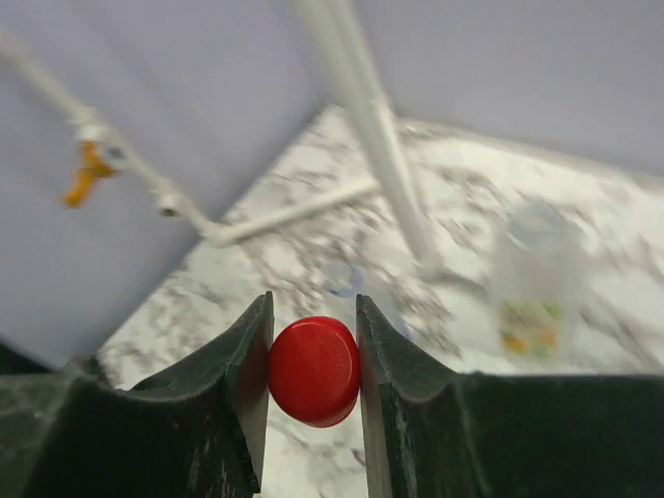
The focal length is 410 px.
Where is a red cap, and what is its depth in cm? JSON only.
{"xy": [314, 357], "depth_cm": 12.1}
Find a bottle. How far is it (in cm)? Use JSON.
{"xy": [535, 296], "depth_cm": 33.3}
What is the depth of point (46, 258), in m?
0.67
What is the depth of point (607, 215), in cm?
52.4
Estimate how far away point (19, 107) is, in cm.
57.6
